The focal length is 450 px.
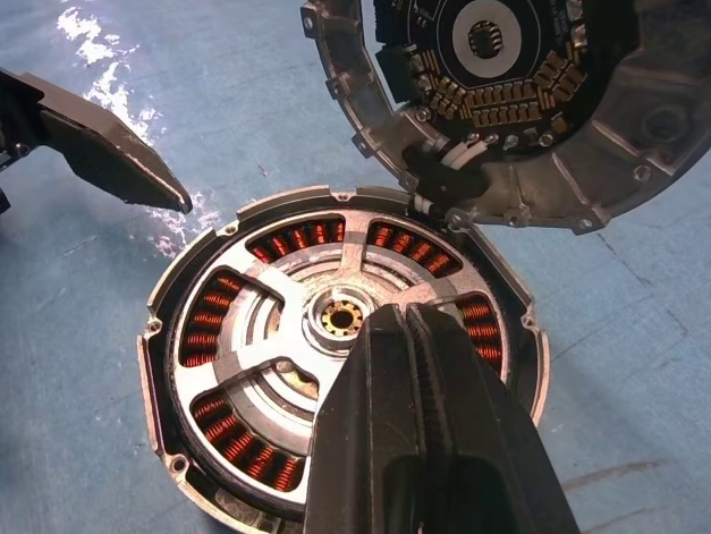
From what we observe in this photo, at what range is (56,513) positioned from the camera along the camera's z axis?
11.1 cm

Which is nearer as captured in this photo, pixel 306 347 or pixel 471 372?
pixel 471 372

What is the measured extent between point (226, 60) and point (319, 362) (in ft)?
0.652

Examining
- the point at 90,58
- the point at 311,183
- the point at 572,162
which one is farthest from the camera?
the point at 90,58

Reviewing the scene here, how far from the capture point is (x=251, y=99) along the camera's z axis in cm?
21.7

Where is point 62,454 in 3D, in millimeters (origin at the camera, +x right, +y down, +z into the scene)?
(-80, 51, 120)

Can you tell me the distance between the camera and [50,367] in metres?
0.134

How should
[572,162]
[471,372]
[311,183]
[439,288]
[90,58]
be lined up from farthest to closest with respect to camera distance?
1. [90,58]
2. [311,183]
3. [439,288]
4. [572,162]
5. [471,372]

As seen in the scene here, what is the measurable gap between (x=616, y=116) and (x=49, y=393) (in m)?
0.161

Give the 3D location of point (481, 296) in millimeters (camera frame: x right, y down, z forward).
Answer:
(33, 8, 117)

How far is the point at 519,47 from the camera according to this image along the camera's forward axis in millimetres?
90

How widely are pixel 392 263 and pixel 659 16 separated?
7.6cm

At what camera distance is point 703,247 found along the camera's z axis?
16.3 cm

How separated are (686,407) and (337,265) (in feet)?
0.357

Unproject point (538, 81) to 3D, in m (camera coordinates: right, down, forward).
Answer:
(0.037, -0.038, 0.091)

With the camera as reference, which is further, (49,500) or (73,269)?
(73,269)

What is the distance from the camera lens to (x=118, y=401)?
0.128 m

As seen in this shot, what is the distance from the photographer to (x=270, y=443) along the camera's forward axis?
9.9cm

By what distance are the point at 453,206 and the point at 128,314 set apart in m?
0.109

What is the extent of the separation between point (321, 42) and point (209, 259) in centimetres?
6.3

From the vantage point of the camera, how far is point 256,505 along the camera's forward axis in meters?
0.090

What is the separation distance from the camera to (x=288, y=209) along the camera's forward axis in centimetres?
13.4

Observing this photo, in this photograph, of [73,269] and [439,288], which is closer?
[439,288]
